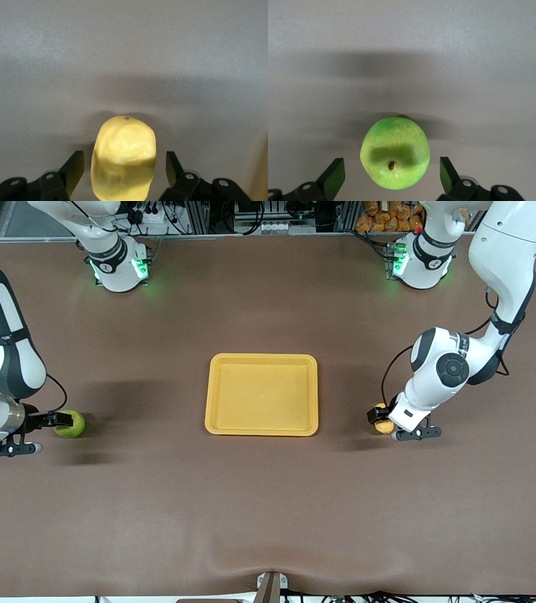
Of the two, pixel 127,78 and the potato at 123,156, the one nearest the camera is the potato at 123,156.
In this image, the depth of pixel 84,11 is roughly 5.6 inches.
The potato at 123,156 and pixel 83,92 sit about 2.8 inches from each other.
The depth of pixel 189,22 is 6.0 inches.
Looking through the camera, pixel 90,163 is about 6.7 inches away.
